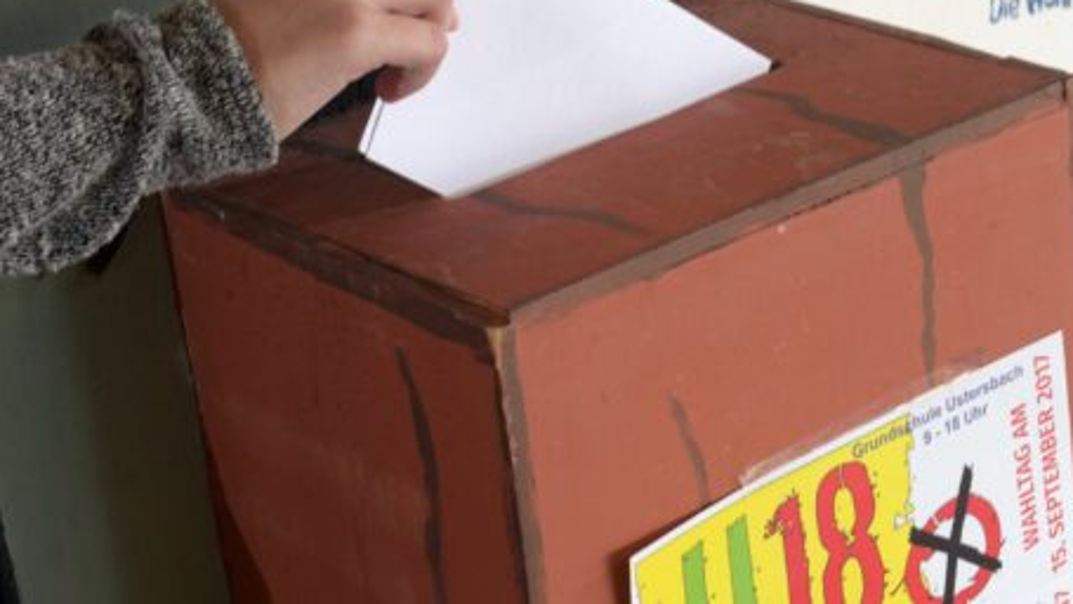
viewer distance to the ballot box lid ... 113.8 cm
